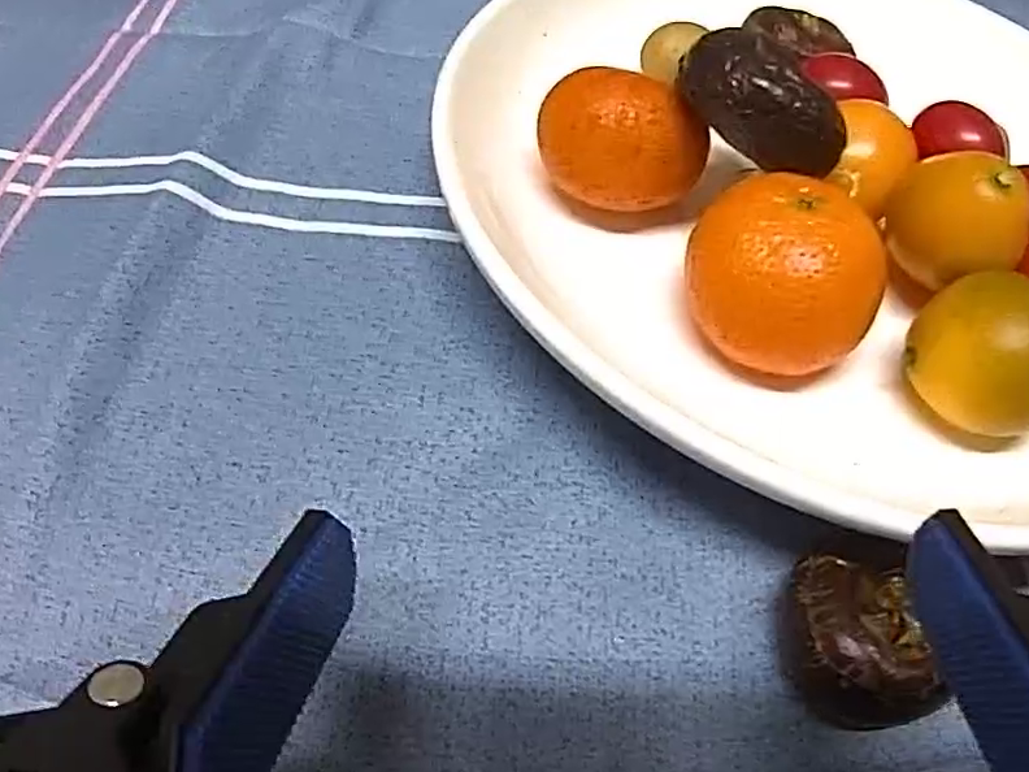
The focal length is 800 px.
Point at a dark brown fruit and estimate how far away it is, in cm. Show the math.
Position in the image: (739, 81)
Endpoints: (700, 37), (832, 170)
Span in pixels = √((832 − 700)² + (170 − 37)²) = 187 px
True span ≈ 4.4 cm
Depth = focal length × true span ÷ span in pixels = 800 × 4.4 ÷ 187 = 18.8 cm
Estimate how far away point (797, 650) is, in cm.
13.4
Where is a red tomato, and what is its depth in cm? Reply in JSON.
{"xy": [949, 128], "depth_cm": 20.9}
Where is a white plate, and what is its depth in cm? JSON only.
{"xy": [839, 445], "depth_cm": 17.1}
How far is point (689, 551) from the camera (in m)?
0.16
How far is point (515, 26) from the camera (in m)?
0.23
